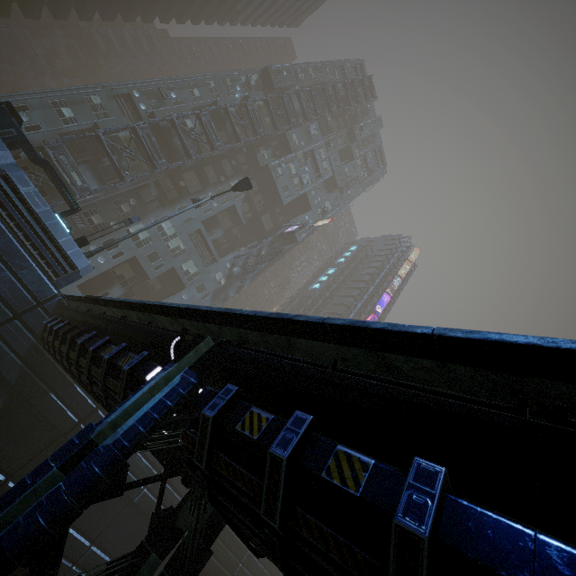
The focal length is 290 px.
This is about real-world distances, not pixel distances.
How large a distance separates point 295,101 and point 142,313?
5186cm

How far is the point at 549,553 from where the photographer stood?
1794 mm

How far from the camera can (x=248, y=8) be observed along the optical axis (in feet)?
163

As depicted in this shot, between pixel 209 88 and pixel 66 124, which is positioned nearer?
pixel 66 124

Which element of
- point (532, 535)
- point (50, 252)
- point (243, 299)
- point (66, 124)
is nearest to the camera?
point (532, 535)

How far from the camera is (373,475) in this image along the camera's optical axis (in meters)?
2.56

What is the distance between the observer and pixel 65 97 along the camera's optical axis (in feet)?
84.4

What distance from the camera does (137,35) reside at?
57.2m

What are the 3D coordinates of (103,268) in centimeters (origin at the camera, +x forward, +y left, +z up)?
(2803, 1791, 188)

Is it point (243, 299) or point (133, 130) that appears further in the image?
point (243, 299)

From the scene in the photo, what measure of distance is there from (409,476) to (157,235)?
3402 cm

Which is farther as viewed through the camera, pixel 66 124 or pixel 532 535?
pixel 66 124

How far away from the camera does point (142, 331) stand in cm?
714

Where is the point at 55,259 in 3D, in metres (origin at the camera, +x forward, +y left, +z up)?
(14.54, 11.74, 1.43)

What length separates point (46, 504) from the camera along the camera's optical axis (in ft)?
11.7

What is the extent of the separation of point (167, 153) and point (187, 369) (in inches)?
1329

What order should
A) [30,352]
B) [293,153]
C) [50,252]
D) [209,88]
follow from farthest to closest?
[293,153] → [209,88] → [50,252] → [30,352]

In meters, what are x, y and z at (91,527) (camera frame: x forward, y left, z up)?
(15.44, 10.54, -12.86)

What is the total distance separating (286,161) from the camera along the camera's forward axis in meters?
42.8

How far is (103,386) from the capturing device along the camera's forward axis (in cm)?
676

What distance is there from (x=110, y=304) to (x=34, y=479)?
6535 mm

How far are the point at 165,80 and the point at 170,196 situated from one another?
50.1 feet

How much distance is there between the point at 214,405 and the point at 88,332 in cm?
836
